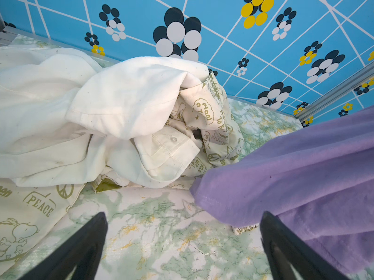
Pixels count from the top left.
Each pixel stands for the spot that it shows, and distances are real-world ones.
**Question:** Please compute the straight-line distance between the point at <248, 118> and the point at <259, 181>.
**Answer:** 45.7 centimeters

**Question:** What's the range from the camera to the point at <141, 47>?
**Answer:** 47.7 centimeters

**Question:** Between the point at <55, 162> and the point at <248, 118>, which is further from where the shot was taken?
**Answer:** the point at <248, 118>

